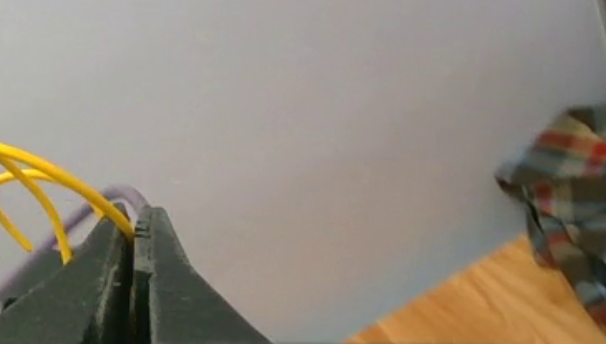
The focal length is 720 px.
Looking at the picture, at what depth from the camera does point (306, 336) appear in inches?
35.00

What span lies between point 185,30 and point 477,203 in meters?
0.425

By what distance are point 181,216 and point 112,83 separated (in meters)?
0.169

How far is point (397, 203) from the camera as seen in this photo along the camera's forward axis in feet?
2.877

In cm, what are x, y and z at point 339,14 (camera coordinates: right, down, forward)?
(3.6, -16.9, 77.4)

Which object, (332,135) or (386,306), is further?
(386,306)

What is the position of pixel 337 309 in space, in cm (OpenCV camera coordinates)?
(3.7, 16.5, 89.3)

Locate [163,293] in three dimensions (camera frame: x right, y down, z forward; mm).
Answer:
(-19, 16, 95)

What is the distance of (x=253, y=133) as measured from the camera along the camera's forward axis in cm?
78.0

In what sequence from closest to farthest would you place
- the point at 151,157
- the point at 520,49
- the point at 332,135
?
the point at 151,157 → the point at 332,135 → the point at 520,49

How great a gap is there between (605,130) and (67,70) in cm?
61.5

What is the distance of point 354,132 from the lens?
0.826 metres

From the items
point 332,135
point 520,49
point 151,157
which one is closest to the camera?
point 151,157

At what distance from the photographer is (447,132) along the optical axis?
872 mm

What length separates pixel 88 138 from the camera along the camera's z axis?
711 millimetres

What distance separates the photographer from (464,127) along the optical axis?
0.879 metres

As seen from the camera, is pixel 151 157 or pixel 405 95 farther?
pixel 405 95

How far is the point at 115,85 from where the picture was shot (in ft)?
2.309

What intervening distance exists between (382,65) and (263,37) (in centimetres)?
14.5

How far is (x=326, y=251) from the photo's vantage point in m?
0.861

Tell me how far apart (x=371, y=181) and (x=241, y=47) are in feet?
0.745

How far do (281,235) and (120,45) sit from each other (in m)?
0.288

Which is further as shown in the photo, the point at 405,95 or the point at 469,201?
the point at 469,201
